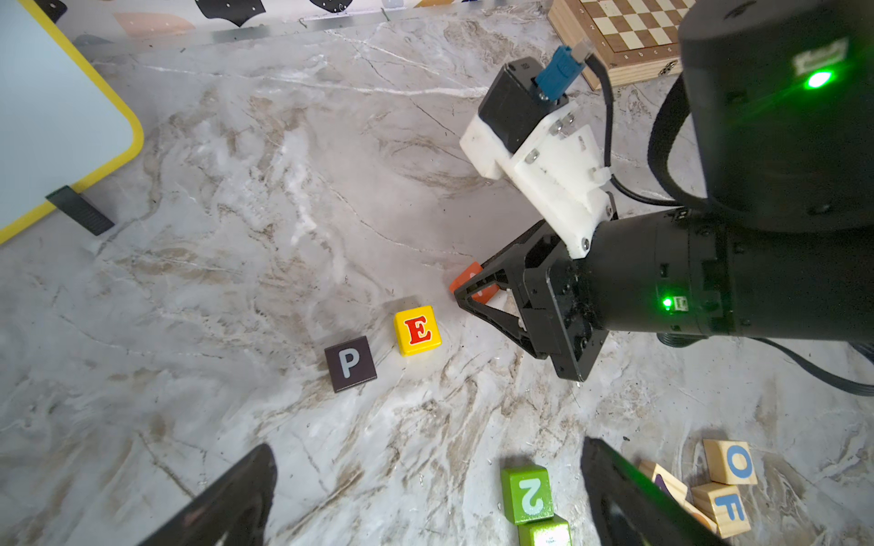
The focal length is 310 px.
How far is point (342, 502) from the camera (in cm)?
20.0
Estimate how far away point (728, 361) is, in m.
0.296
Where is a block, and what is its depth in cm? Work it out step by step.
Location: (526, 490)
Edge pixels: (503, 498), (551, 492)
Size in pixels = √((551 - 503)² + (498 - 492)²) = 48 px
Physical size ≈ 3.4 cm
Distance = focal length × physical size / size in pixels = 310 × 3.4 / 48 = 22.0 cm
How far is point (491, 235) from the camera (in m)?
0.285
